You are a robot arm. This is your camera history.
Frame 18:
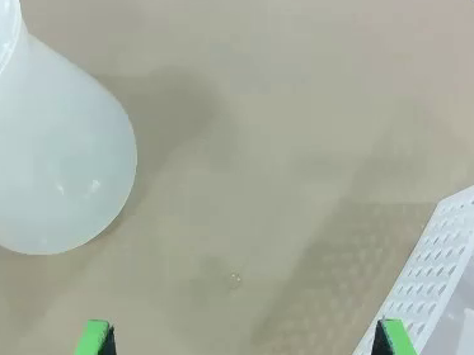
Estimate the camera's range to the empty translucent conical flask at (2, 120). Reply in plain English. It's roughly 115 mm from the lens.
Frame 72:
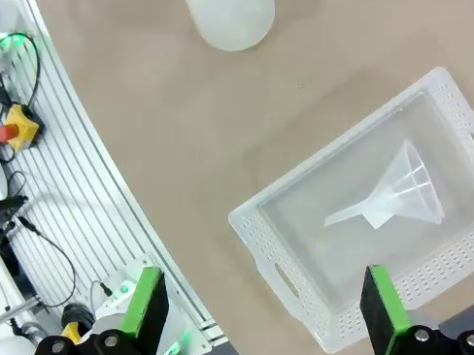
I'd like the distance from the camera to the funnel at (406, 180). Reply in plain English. It's 398 mm away.
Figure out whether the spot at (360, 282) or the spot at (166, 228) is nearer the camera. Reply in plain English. The spot at (360, 282) is the nearer one.
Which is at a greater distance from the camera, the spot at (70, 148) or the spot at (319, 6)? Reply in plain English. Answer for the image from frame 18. the spot at (319, 6)
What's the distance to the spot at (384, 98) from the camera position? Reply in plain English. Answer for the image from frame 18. About 301 mm from the camera.
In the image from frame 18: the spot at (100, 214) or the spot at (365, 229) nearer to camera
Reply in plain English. The spot at (100, 214) is in front.
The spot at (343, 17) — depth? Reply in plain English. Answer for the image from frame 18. It's 307 mm away.
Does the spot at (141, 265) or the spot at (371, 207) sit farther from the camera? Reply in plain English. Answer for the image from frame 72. The spot at (141, 265), by depth.
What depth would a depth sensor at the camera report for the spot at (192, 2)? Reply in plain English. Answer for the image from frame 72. It's roughly 309 mm from the lens.
